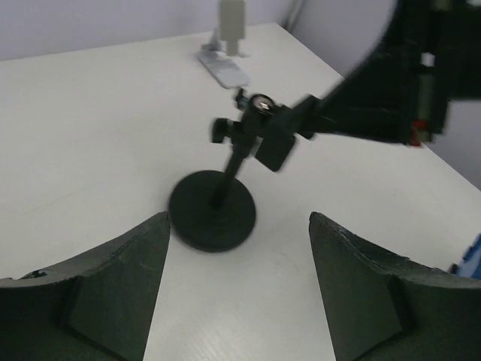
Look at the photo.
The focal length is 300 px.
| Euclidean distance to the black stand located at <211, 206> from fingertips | 21.8 centimetres |
